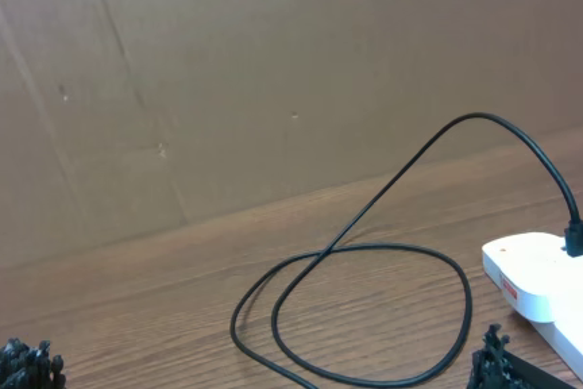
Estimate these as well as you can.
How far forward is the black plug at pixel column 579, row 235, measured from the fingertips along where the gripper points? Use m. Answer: around 0.206 m
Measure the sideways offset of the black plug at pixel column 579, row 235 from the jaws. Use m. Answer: right by 0.227 m
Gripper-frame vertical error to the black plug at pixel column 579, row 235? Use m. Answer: down by 0.078 m
